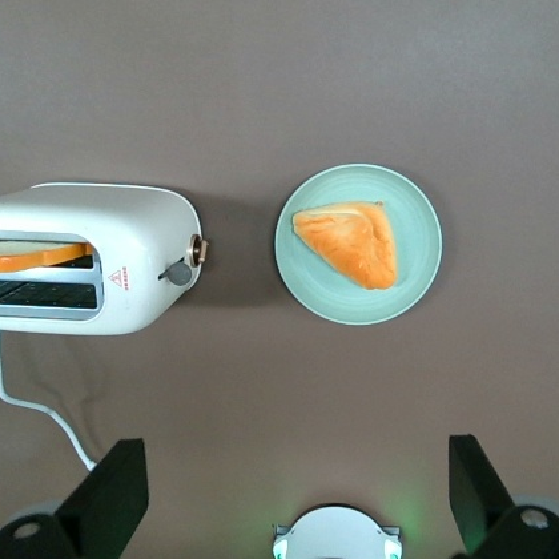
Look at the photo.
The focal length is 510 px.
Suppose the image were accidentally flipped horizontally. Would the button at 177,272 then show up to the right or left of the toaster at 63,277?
left
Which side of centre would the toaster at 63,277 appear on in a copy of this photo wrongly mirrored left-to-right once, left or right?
right
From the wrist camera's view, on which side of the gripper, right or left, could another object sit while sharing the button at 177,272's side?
left
